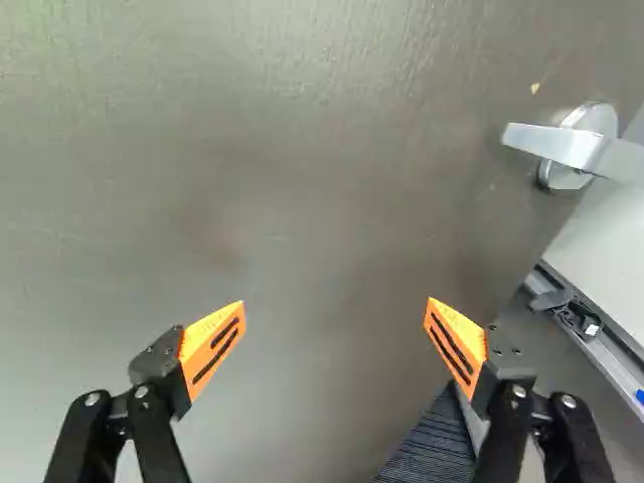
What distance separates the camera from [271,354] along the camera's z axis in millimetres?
266

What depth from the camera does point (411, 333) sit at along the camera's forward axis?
1.075 ft

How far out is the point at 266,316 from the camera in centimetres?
23.6

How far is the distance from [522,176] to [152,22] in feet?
1.002

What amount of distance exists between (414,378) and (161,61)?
1.563 ft

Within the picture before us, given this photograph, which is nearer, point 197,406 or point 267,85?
point 267,85

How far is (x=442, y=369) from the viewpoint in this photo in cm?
41.2

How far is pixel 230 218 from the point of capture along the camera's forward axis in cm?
17.5

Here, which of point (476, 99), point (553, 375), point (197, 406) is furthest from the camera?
point (553, 375)

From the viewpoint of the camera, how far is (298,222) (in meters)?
0.193

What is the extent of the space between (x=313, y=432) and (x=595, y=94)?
0.555 meters

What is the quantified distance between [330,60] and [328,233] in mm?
118

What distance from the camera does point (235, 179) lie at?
0.532 feet

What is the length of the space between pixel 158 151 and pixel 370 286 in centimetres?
20.9

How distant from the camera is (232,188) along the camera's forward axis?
16.5cm

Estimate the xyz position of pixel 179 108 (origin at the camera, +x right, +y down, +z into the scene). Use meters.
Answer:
(-0.085, -0.080, 0.133)

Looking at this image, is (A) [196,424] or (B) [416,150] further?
(A) [196,424]

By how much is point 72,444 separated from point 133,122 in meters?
0.150

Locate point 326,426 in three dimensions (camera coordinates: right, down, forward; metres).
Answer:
(-0.007, 0.295, 0.401)

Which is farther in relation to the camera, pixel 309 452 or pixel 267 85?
pixel 309 452

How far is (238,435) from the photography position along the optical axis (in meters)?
0.336

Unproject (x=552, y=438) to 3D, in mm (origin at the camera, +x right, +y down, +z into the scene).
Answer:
(97, 82, 100)

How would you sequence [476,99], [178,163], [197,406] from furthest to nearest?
[197,406] > [476,99] > [178,163]
